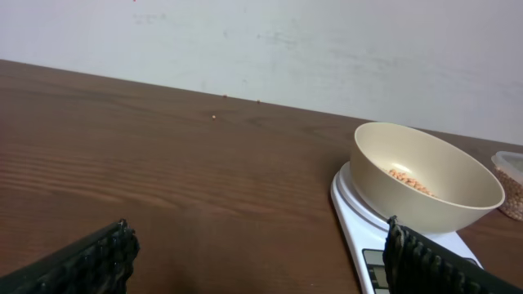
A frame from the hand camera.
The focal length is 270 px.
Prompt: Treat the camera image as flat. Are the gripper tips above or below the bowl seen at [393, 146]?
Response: Below

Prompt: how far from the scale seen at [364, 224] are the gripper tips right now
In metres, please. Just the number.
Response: 0.256

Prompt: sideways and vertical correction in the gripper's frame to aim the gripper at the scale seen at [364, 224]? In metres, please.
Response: right by 0.119, then down by 0.148

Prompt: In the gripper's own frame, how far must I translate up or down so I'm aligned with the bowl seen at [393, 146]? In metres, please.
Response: down by 0.097

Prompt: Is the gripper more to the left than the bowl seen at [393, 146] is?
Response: Yes

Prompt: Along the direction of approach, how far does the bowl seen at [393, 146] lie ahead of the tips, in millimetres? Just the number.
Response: 278

